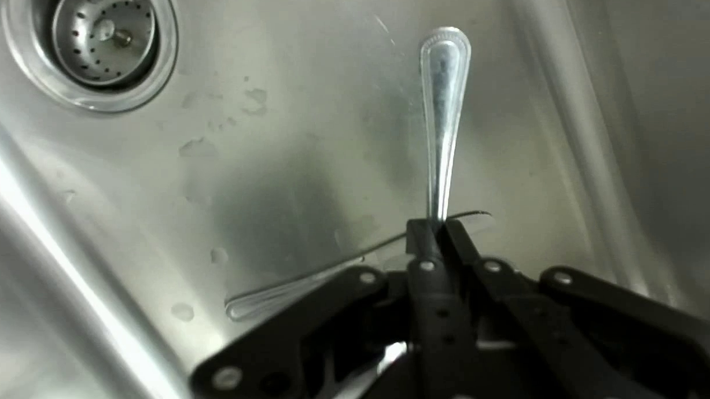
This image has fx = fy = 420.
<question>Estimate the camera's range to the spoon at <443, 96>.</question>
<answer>16.1 centimeters</answer>
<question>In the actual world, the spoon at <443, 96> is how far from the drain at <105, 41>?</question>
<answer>25.6 centimeters</answer>
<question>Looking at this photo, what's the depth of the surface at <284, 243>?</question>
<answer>32.9 centimeters</answer>
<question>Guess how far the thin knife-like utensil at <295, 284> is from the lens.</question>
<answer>33.8 centimeters</answer>
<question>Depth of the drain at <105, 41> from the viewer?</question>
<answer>29.5 centimeters</answer>
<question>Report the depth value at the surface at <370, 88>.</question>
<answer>29.0 centimeters</answer>
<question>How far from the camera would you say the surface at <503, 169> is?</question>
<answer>29.9 centimeters</answer>
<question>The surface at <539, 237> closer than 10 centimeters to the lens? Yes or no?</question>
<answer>no</answer>
